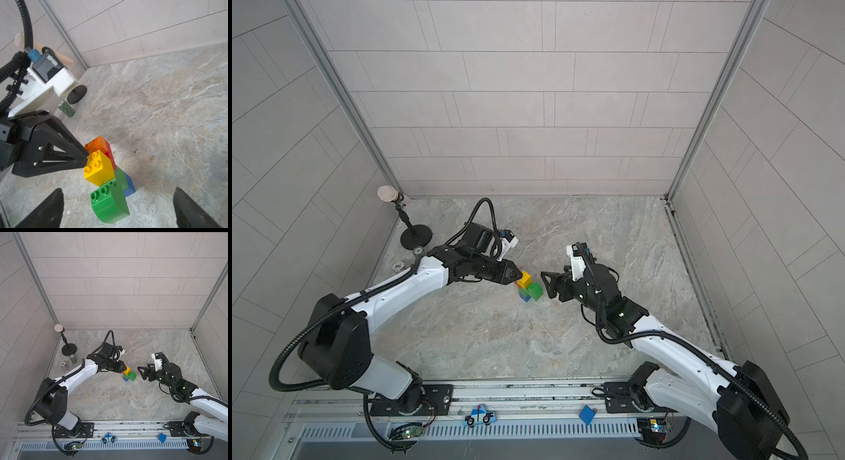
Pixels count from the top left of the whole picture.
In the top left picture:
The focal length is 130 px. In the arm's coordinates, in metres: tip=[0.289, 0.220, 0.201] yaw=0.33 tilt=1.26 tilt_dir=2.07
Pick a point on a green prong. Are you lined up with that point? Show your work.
Green prong: pixel (109, 203)
Going straight down, the gripper lands at: (167, 226)
Offset right in the image ≈ -0.045 m
Offset up in the image ≈ 0.011 m
Image right, in the arm's axes = (cos(yaw), sin(yaw)) = (cos(0.33), sin(0.33)) = (0.946, 0.324)
Image up, in the arm's axes = (-sin(yaw), cos(yaw)) = (-0.324, 0.946)
Move = offset right · image right + offset up · image up = -0.045 · (0.946, 0.324) + 0.011 · (-0.324, 0.946) = (-0.046, -0.004) m
Target = tip + move = (0.289, 0.220) + (-0.046, -0.004) = (0.243, 0.216) m
Length of the move = √((-0.046)² + (-0.004)²) = 0.046 m
Lined up (within 0.02 m)? 0.046 ≥ 0.02, so no
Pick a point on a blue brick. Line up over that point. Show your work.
Blue brick: pixel (131, 187)
Going straight down, the gripper lands at: (167, 226)
Offset right in the image ≈ -0.054 m
Offset up in the image ≈ 0.060 m
Image right, in the arm's axes = (cos(yaw), sin(yaw)) = (cos(0.33), sin(0.33)) = (0.946, 0.324)
Image up, in the arm's axes = (-sin(yaw), cos(yaw)) = (-0.324, 0.946)
Move = offset right · image right + offset up · image up = -0.054 · (0.946, 0.324) + 0.060 · (-0.324, 0.946) = (-0.071, 0.039) m
Target = tip + move = (0.289, 0.220) + (-0.071, 0.039) = (0.218, 0.259) m
Length of the move = √((-0.071)² + 0.039²) = 0.081 m
Lined up already (within 0.02 m)? 0.081 ≥ 0.02, so no
